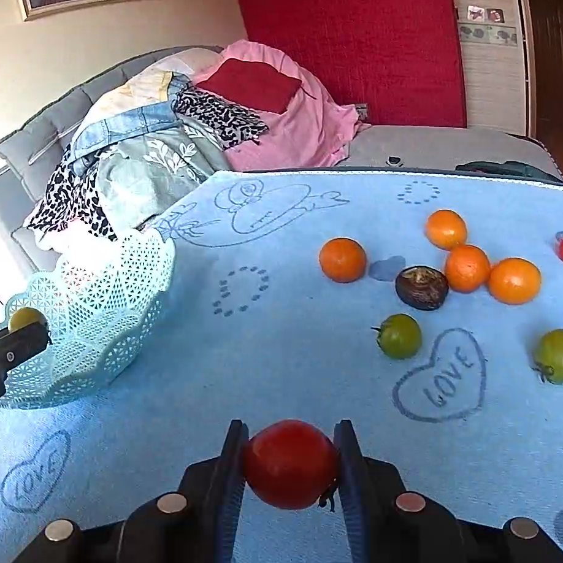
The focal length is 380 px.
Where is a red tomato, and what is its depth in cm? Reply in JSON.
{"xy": [290, 460], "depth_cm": 10.1}
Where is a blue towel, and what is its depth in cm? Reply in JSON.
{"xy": [252, 314], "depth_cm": 30.2}
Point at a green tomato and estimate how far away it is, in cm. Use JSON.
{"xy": [559, 355], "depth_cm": 18.7}
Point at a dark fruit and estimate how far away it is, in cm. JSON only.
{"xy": [419, 286], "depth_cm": 26.4}
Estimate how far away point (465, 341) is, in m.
0.243
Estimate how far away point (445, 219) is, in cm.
30.3
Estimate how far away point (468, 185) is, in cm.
41.2
